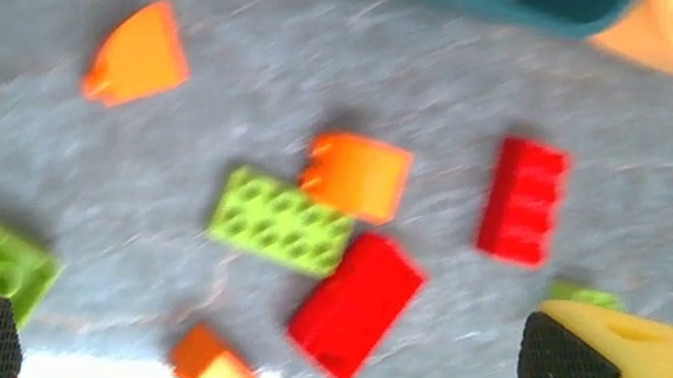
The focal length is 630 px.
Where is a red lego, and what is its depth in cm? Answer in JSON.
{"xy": [341, 323], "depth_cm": 27.9}
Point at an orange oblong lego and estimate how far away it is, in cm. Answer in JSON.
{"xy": [139, 64], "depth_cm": 23.0}
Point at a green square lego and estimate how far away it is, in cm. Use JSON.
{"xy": [263, 216], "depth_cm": 27.5}
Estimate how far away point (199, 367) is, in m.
0.249
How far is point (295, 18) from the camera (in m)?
0.288
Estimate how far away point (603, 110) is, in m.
0.367
